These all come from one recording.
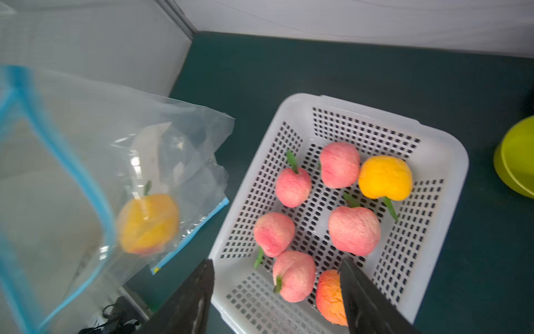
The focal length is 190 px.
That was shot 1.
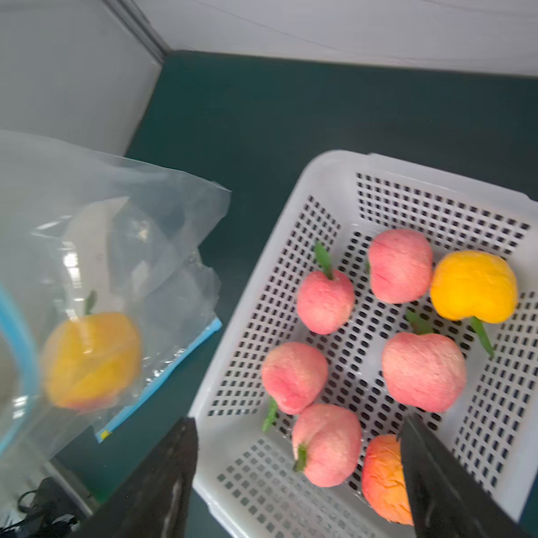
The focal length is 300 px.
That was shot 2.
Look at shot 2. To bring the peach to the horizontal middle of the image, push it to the left.
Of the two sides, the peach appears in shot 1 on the right.
